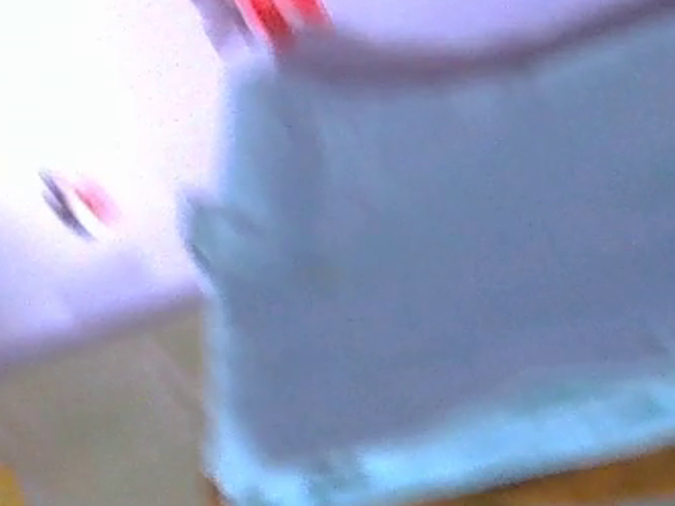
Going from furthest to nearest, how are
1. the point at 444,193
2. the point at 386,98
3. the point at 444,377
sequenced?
the point at 386,98 → the point at 444,193 → the point at 444,377

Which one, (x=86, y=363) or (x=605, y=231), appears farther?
(x=86, y=363)

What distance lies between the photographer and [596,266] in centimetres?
33.9

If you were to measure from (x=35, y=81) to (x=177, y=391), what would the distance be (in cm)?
20.6

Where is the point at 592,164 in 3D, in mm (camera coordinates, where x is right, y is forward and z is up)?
(131, 392, 45)

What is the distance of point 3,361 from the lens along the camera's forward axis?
1.903 ft

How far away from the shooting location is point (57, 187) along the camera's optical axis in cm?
51.3

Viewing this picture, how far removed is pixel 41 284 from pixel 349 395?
319mm

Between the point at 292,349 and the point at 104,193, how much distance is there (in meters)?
0.239

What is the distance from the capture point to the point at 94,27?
0.455 meters

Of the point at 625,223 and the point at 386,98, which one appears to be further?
the point at 386,98

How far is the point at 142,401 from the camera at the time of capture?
1.680ft

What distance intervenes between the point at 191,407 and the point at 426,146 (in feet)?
0.708

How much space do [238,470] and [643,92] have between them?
0.962 feet

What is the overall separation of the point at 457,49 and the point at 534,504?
294 mm

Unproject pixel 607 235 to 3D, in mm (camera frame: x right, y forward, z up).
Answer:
(123, 353, 8)

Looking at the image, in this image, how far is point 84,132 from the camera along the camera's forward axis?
0.494 metres

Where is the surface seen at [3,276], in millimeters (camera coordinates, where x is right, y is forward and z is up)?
(-222, 546, -14)

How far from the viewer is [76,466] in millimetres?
488

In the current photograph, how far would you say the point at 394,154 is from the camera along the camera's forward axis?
16.65 inches

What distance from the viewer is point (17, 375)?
56.5 cm

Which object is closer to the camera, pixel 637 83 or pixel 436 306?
pixel 436 306

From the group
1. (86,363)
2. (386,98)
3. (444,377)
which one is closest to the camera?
(444,377)
